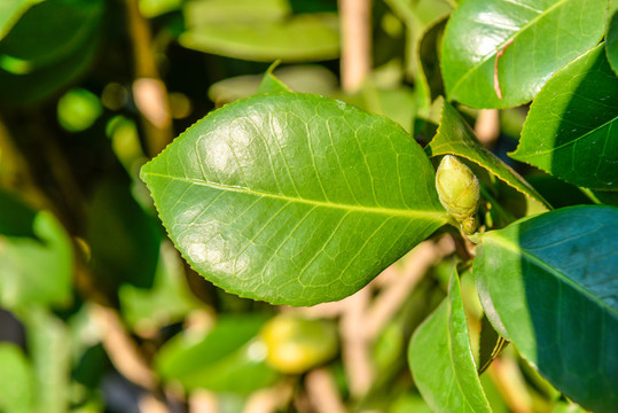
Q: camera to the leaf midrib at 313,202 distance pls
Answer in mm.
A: 210 millimetres
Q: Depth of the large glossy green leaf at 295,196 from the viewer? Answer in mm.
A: 208 millimetres
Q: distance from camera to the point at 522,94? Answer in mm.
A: 221 millimetres
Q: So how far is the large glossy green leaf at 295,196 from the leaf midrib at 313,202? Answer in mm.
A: 5 millimetres
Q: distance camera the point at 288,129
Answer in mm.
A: 206 millimetres
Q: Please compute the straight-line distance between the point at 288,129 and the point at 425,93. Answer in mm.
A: 66 millimetres
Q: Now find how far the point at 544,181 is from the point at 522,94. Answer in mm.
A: 31 millimetres
